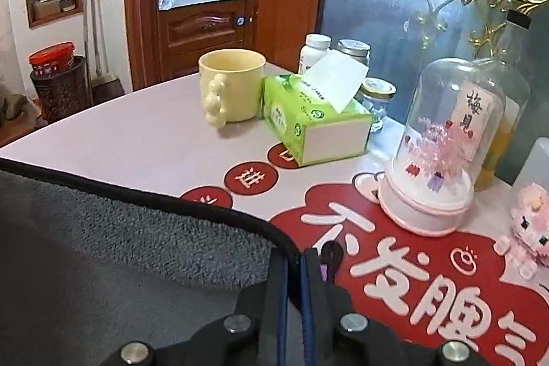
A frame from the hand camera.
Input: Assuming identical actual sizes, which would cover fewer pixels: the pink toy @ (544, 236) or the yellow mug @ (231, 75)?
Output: the yellow mug
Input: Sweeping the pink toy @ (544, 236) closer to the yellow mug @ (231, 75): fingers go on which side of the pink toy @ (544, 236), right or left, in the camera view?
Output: right
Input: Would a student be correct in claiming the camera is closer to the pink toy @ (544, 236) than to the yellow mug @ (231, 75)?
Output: yes
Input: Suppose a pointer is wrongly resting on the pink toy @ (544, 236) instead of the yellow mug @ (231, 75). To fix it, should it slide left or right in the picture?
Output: left
